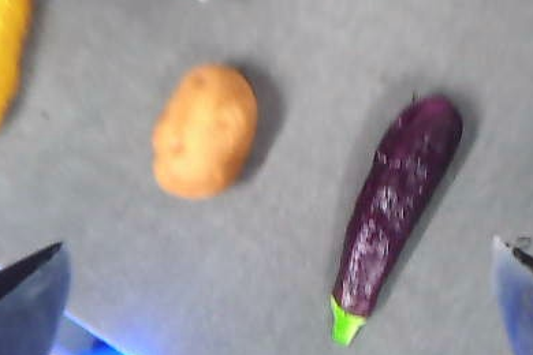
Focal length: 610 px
How far away along the pointing direction is the eggplant from the gripper fingertips, in cm?
22.0 centimetres.
Do I correct left or right to get aligned with the eggplant?
Right.
